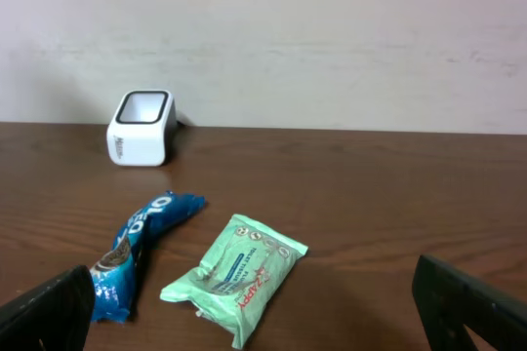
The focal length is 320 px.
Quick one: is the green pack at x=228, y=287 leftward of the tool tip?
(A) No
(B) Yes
B
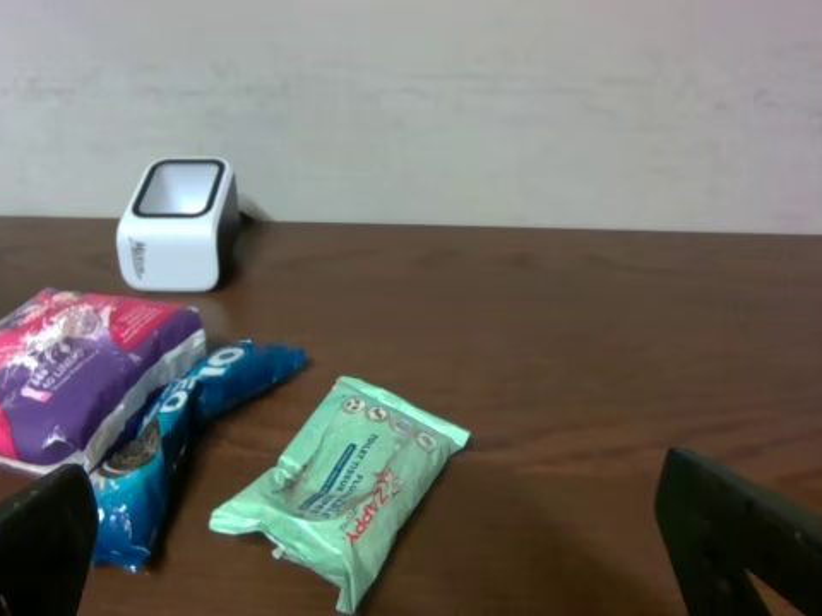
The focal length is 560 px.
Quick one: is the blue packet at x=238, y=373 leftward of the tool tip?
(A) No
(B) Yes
B
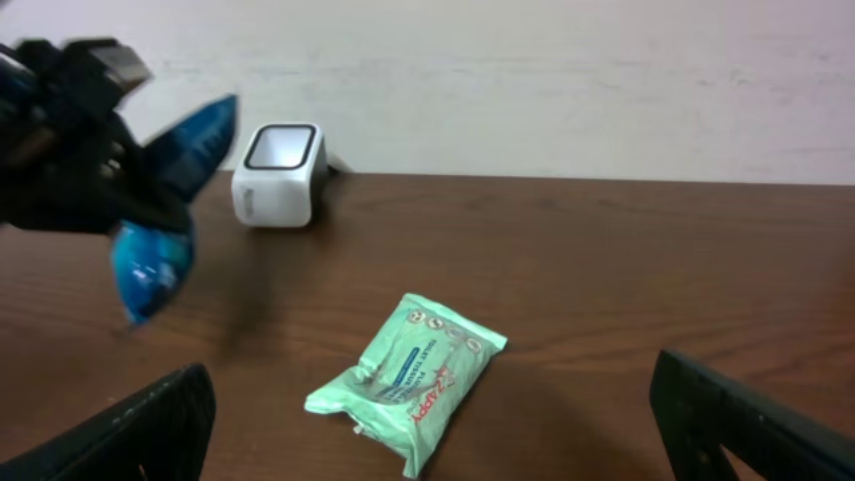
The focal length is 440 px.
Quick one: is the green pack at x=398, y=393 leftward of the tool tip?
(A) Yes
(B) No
A
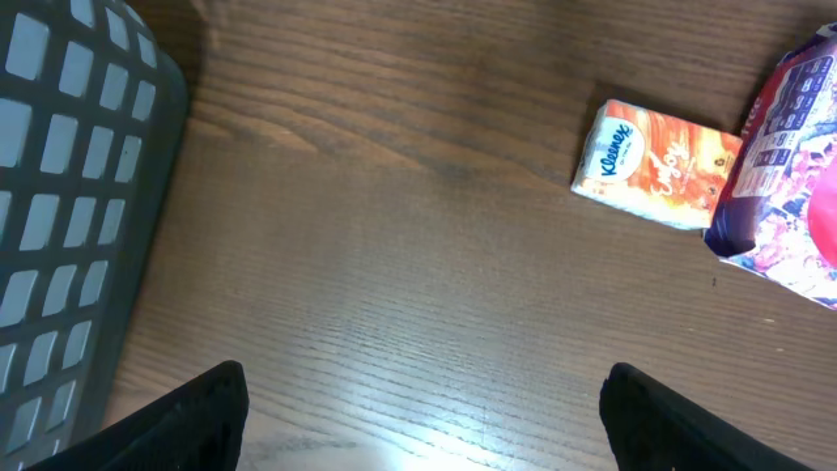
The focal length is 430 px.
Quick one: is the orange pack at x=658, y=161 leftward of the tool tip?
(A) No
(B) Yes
A
